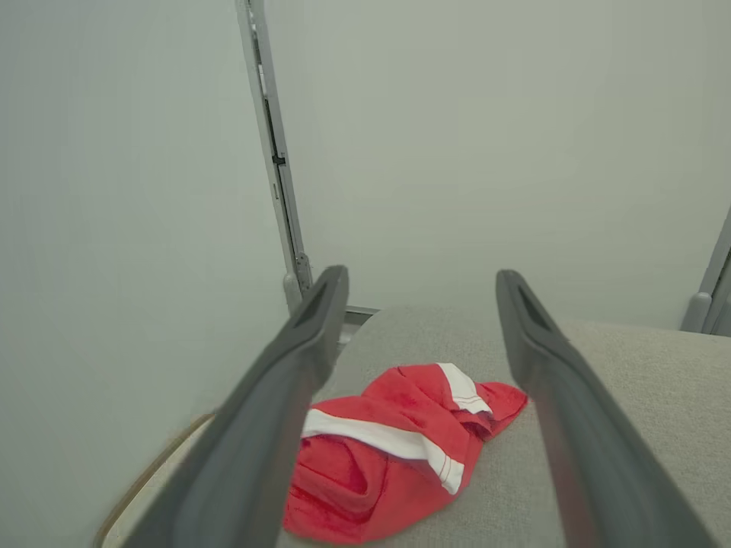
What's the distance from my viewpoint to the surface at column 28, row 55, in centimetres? 39.9
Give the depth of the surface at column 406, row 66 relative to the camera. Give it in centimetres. 72.4
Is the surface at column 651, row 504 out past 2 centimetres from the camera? Yes
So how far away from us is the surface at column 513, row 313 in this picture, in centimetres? 8.7
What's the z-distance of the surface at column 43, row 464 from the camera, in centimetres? 46.8
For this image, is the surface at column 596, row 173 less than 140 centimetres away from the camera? Yes
